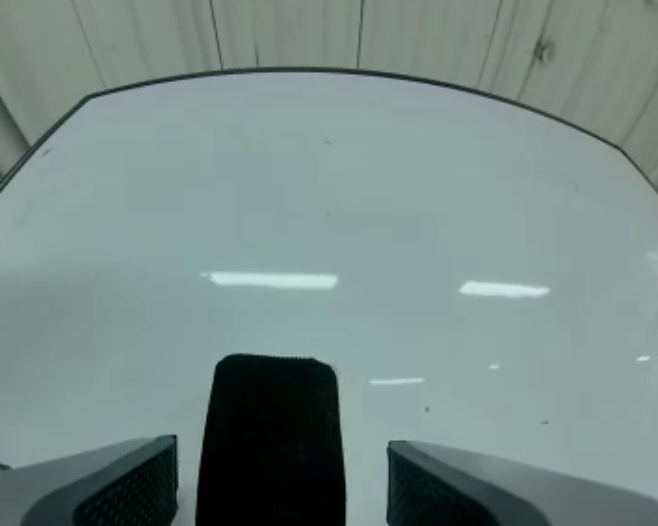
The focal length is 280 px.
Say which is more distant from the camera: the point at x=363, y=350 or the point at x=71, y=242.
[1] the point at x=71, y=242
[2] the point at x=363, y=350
1
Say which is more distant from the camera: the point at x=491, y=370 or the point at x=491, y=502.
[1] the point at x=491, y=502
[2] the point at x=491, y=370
2
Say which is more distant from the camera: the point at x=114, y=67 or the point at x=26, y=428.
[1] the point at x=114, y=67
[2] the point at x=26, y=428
1
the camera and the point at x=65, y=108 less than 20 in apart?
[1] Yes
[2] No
2
